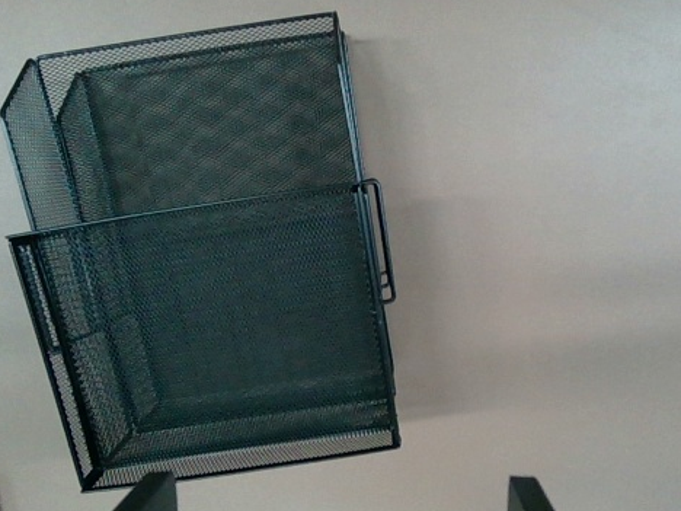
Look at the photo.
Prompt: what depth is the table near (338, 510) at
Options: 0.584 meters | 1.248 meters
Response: 0.584 meters

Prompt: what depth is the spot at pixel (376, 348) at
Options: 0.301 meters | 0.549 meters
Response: 0.549 meters

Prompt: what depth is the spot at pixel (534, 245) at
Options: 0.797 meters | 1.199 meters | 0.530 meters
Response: 0.530 meters

